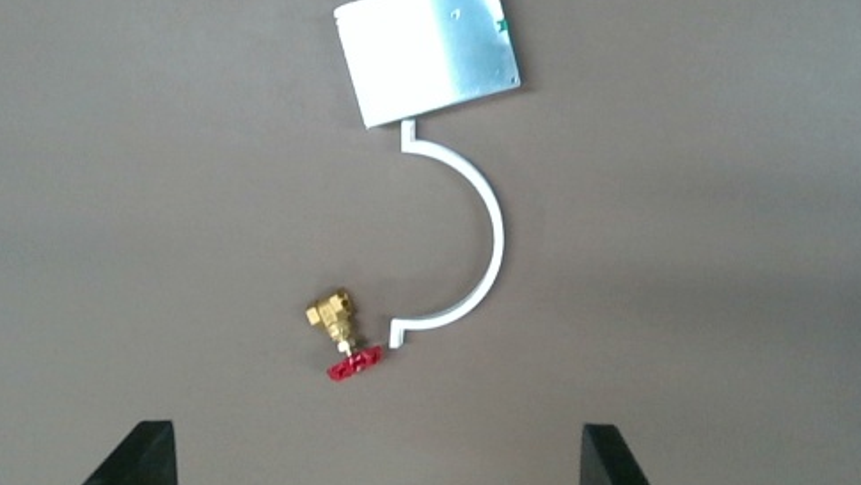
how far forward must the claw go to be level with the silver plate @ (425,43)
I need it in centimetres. 40.0
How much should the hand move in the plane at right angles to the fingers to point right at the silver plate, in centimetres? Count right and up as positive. (1.3, 15.4)
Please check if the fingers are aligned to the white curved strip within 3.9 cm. no
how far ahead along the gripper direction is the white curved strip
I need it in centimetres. 42.3
